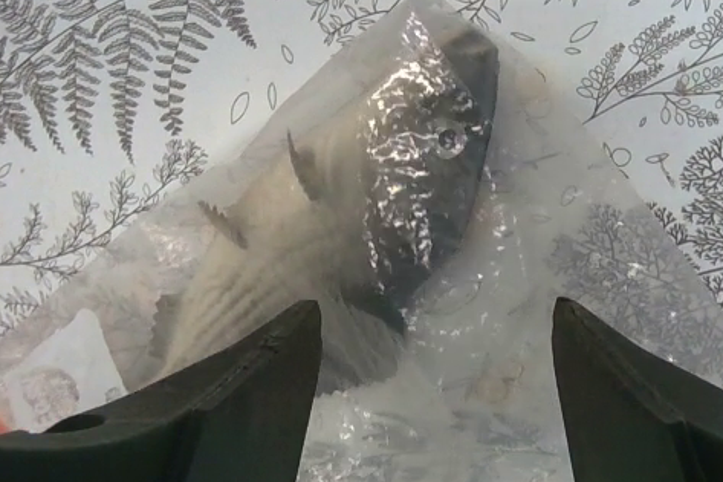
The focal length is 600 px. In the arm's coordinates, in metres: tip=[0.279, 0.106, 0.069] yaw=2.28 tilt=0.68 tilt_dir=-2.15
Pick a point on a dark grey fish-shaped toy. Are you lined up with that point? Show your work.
Dark grey fish-shaped toy: at (356, 214)
Going straight down, the gripper lands at: (475, 257)
Offset right in the image ≈ -0.030 m
Offset up in the image ≈ 0.019 m
Image right, in the arm's axes = (cos(yaw), sin(yaw)) = (cos(2.28), sin(2.28)) = (-0.651, 0.759)
Image up, in the arm's axes = (-sin(yaw), cos(yaw)) = (-0.759, -0.651)
Move = offset right · image right + offset up · image up = -0.030 · (-0.651, 0.759) + 0.019 · (-0.759, -0.651) = (0.005, -0.035) m
New position = tip + move = (0.279, 0.106) + (0.005, -0.035) = (0.284, 0.071) m
Distance to move = √(0.005² + (-0.035)²) = 0.035 m
Lined up (within 0.02 m)? 0.035 ≥ 0.02, so no
